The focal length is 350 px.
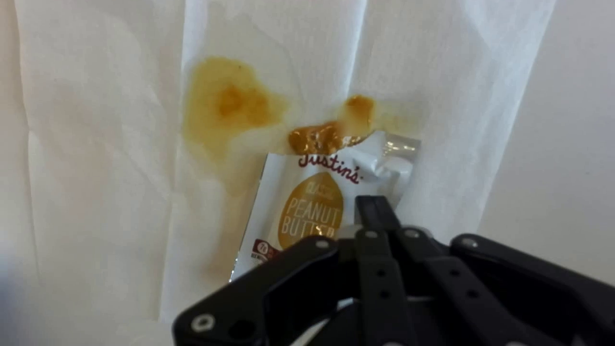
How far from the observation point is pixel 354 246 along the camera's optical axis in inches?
4.86

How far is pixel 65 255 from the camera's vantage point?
0.21 meters

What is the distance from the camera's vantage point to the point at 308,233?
17.0 centimetres

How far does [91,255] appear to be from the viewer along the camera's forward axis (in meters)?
0.21

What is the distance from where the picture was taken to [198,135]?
0.607 feet

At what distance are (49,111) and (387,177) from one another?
0.18 m

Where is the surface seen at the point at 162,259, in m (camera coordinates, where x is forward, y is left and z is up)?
(0.209, 0.087, -0.050)

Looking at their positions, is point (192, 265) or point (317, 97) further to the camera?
point (192, 265)

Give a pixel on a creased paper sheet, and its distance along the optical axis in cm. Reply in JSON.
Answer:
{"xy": [106, 158], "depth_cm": 19.2}

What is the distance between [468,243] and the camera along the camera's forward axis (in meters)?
0.12

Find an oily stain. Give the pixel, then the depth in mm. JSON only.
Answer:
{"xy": [230, 103], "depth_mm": 179}

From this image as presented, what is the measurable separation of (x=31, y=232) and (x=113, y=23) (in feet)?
0.44

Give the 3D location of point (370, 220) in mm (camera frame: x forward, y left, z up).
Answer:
(141, -24, -18)

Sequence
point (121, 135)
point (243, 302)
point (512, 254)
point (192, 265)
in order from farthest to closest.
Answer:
point (192, 265)
point (121, 135)
point (512, 254)
point (243, 302)

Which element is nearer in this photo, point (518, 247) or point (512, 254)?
point (512, 254)

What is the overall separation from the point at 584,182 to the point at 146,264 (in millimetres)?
243

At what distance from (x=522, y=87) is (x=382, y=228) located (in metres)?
0.10

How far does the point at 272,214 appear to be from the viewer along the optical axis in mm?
177

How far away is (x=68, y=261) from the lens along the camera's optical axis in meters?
0.21
